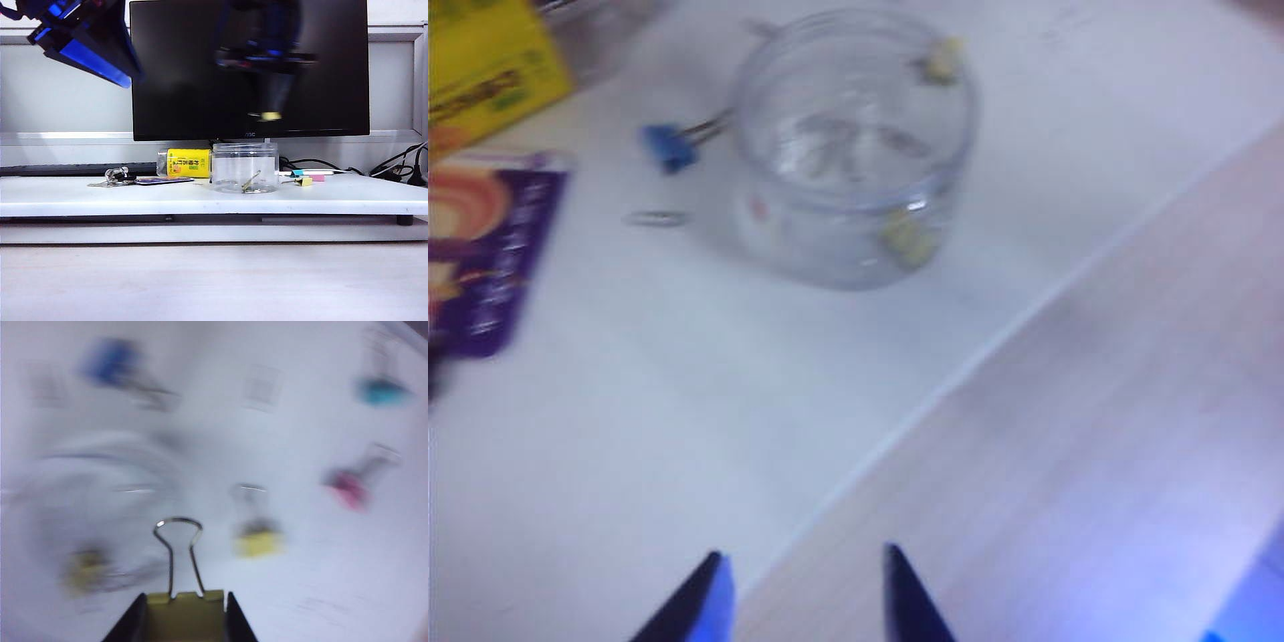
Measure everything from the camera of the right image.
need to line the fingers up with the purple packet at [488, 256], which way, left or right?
left

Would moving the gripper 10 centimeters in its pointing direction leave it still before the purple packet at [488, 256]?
yes

